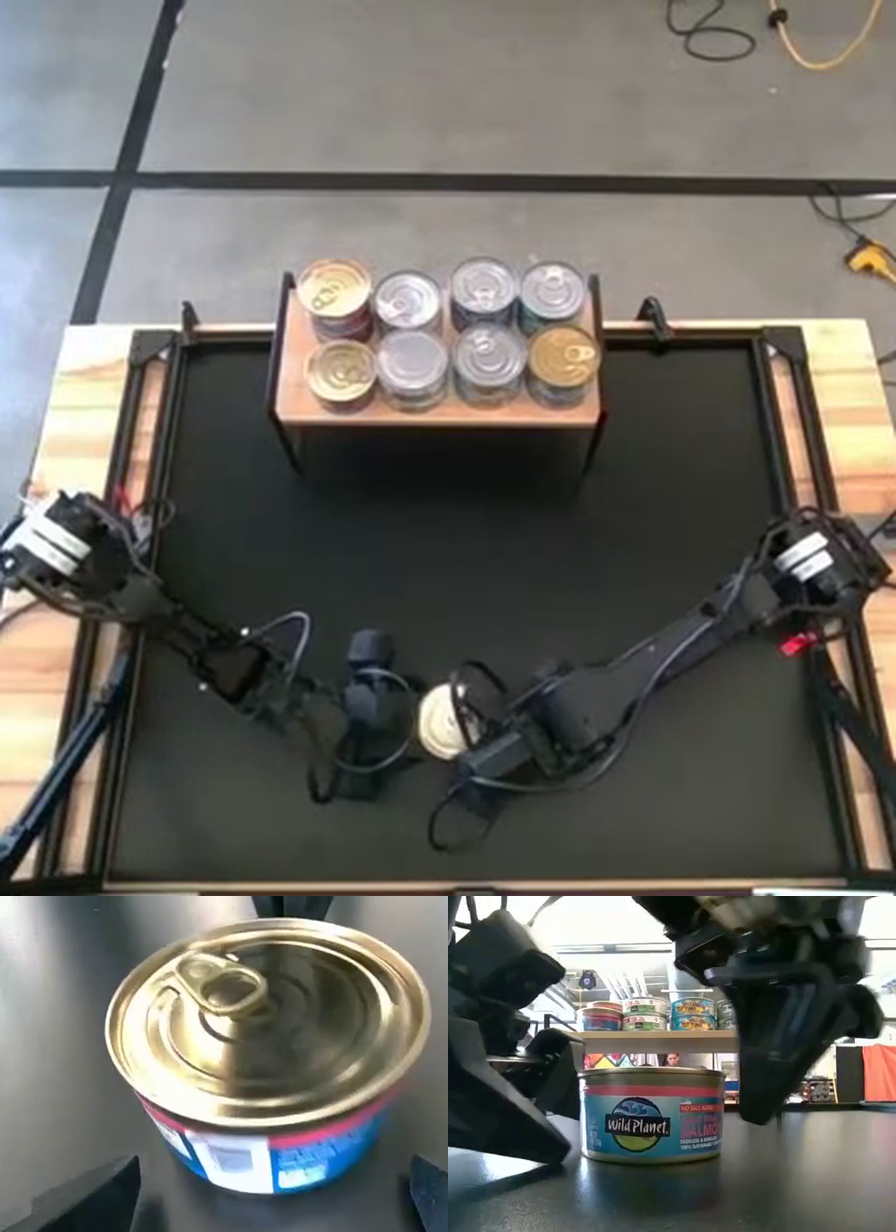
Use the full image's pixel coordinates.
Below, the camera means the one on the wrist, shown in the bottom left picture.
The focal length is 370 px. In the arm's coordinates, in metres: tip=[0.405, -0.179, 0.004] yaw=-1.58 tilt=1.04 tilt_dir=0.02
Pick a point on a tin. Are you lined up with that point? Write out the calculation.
Tin: pixel (268, 1021)
Spot straight below the gripper: (276, 1168)
Error right in the picture ≈ -0.001 m
Error up in the picture ≈ 0.022 m
Picture right, in the arm's axes = (cos(yaw), sin(yaw)) = (cos(-1.58), sin(-1.58)) = (-0.009, -1.000)
Picture up, in the arm's axes = (-sin(yaw), cos(yaw)) = (1.000, -0.009)
Move = error right · picture right + error up · picture up = -0.001 · (-0.009, -1.000) + 0.022 · (1.000, -0.009) = (0.022, 0.001) m
Target = tip + move = (0.405, -0.179) + (0.022, 0.001) = (0.427, -0.178) m
Length of the move = √(0.022² + 0.001²) = 0.022 m
Lined up (within 0.02 m)? 0.022 ≥ 0.02, so no
